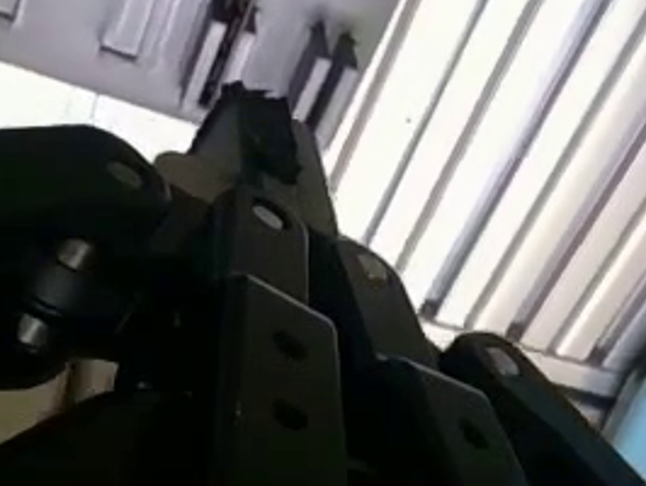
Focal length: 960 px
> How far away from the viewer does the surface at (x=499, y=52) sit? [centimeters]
34.2
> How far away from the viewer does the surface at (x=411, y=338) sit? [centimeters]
11.6
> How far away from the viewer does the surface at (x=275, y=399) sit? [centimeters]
8.4
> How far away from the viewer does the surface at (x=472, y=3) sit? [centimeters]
33.1
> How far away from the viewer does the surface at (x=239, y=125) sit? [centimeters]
14.9
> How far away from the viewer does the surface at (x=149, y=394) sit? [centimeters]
9.0
